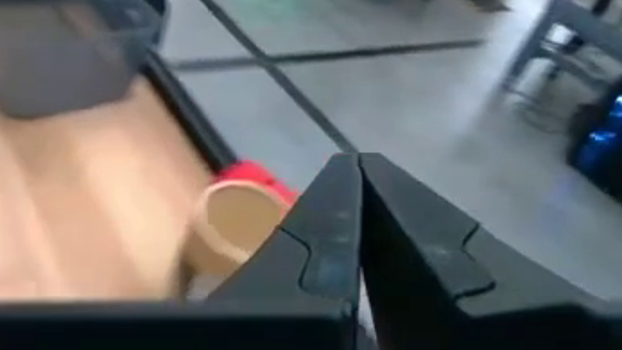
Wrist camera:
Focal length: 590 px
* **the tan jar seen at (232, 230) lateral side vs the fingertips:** left
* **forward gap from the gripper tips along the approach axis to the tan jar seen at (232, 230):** 18.2 centimeters
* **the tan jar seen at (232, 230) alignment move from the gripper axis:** 4.7 centimeters left, 13.3 centimeters down
